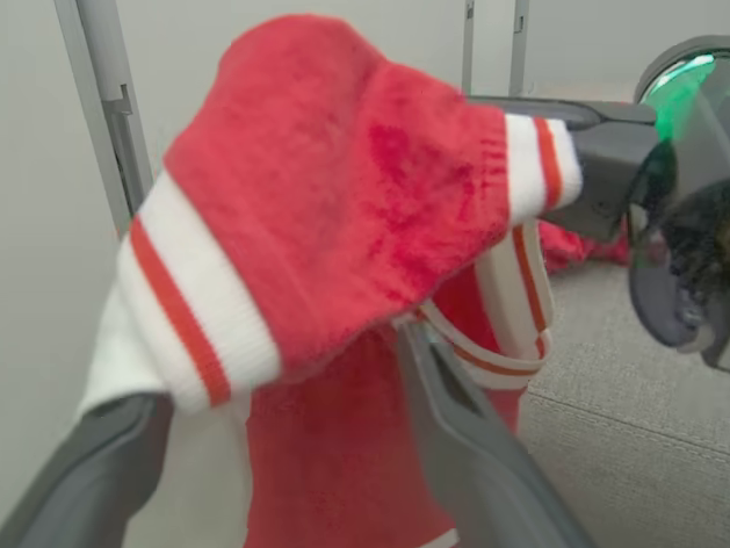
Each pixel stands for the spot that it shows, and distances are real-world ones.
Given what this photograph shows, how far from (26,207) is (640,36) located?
4.150 ft

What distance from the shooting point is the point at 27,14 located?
0.516m

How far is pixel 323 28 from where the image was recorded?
0.120 meters

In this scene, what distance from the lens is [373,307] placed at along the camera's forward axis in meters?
0.107

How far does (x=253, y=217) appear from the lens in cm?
9.7

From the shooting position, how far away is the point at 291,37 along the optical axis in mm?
115

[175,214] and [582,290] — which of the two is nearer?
[175,214]

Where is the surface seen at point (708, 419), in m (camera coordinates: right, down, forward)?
(0.199, 0.085, 0.342)

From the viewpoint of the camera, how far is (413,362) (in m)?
0.093

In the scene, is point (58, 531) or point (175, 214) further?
point (175, 214)

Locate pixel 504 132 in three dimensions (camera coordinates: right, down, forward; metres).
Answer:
(0.031, -0.032, 0.134)

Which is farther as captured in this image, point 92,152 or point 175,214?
point 92,152

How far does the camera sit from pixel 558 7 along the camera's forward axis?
1383 millimetres

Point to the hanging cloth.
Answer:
(330,477)

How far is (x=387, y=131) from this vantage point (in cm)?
12.6

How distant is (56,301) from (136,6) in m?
0.344

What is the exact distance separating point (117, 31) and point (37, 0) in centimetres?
9.6

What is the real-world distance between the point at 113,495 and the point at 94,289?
63.3 cm
